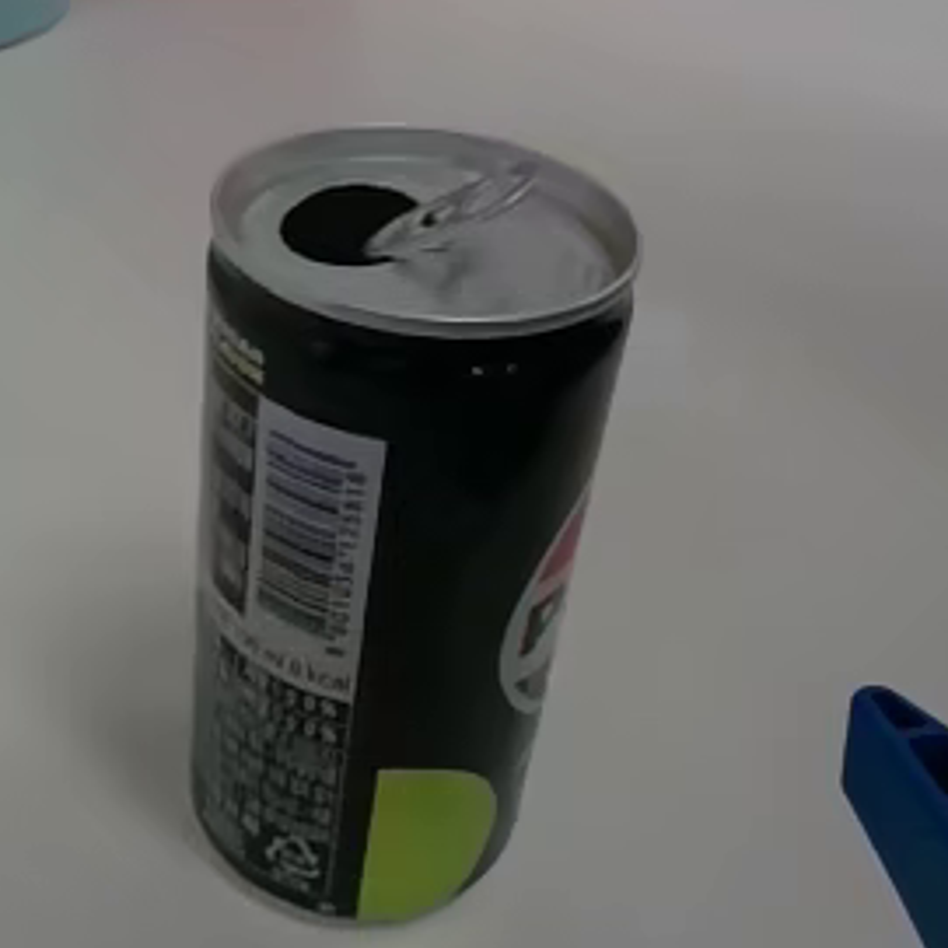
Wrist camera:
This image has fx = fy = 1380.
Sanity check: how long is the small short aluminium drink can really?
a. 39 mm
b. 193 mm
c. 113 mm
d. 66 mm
c.
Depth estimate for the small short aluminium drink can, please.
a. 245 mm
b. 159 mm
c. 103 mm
b.
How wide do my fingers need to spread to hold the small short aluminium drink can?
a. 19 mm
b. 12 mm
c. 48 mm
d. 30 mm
c.
